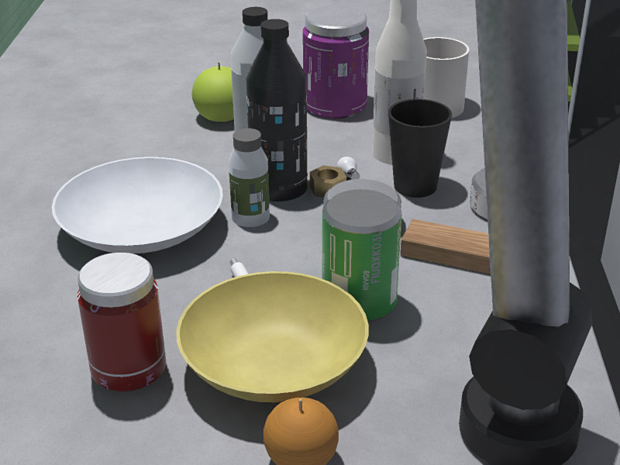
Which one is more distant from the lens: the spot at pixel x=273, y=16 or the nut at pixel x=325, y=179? spot at pixel x=273, y=16
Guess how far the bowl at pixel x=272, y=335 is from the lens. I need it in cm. 90.8
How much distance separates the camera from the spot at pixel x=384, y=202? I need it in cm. 90.4
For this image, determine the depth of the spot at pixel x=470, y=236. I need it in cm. 101.2
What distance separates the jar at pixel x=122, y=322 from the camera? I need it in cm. 80.2
